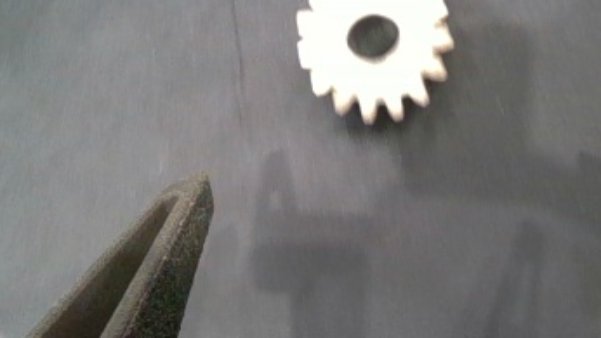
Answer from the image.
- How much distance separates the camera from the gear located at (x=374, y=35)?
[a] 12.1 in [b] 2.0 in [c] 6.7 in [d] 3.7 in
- c
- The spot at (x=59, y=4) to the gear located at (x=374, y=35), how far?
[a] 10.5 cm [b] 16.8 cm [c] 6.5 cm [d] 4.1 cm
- a
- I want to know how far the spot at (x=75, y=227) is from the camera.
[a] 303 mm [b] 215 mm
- b
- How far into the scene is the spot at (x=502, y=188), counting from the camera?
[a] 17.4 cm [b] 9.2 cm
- a
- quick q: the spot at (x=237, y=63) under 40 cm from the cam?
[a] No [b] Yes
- b
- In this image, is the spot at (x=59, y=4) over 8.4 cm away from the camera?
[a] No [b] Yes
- b
